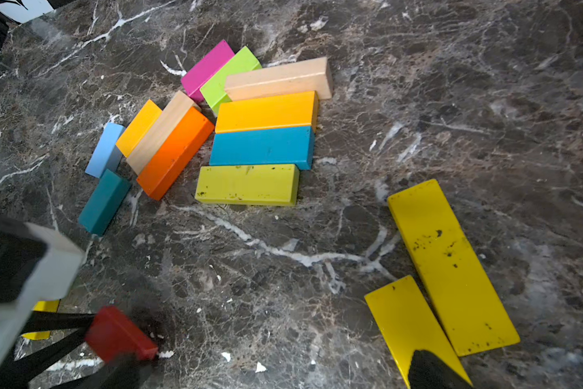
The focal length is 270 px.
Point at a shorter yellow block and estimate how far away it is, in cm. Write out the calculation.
Pixel: (405, 324)
Edges: (390, 353), (441, 327)
Apparent size = √((441 − 390)² + (353 − 327)²) = 57 px
True size ≈ 3.0 cm
Depth = focal length × true size / apparent size = 270 × 3.0 / 57 = 14.2 cm
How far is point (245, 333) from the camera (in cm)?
20.4
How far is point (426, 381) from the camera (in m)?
0.085
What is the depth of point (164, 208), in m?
0.269
